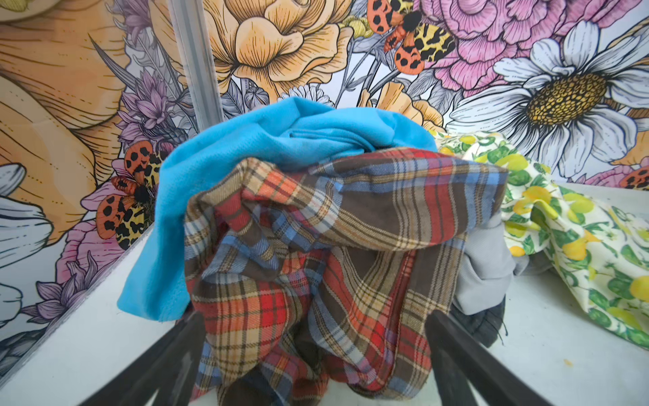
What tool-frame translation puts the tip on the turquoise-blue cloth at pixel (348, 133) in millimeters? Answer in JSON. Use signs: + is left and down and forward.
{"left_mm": -29, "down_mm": -46, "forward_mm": 132}

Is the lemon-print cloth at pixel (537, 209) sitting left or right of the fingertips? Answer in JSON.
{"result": "right"}

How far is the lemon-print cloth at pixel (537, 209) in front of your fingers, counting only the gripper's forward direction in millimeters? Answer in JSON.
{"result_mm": 115}

